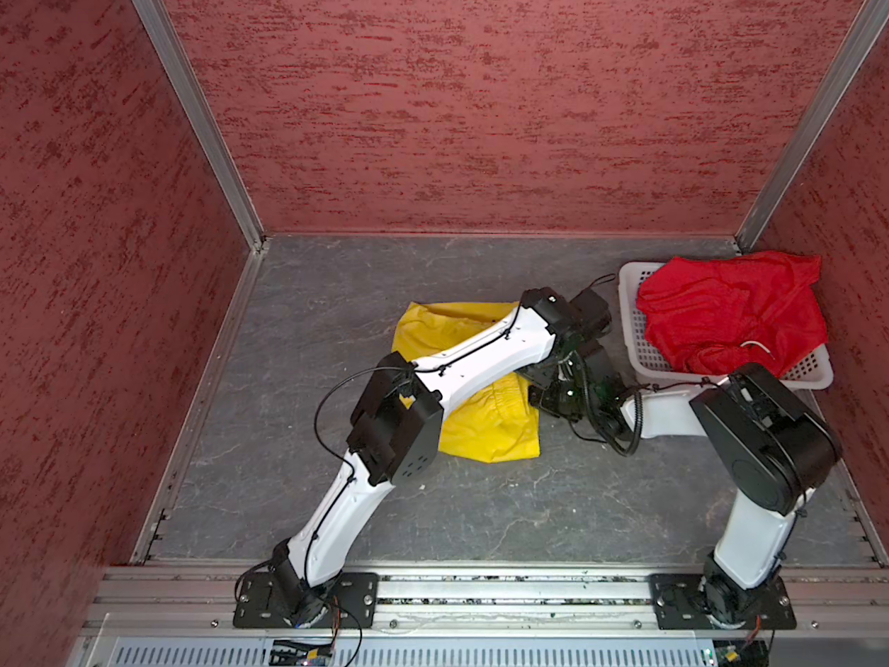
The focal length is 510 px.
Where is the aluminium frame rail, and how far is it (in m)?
(123, 600), 0.761 m
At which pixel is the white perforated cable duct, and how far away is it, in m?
(131, 659), 0.709 m
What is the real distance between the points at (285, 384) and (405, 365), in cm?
52.4
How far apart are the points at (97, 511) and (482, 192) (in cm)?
89.2
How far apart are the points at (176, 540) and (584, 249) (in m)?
0.973
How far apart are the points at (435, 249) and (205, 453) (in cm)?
62.4
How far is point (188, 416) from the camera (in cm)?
99.1
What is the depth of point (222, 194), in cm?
113.5
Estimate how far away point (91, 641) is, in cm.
72.2
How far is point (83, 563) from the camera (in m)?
0.732
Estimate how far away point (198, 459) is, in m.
0.892
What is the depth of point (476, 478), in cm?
87.4
